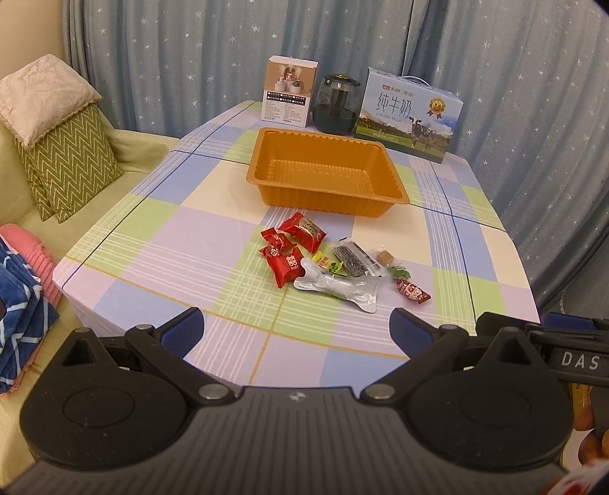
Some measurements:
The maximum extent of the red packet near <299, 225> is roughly six centimetres.
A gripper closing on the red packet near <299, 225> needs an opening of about three centimetres.
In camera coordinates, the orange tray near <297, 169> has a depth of fifty-nine centimetres.
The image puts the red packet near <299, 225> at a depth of forty-one centimetres.
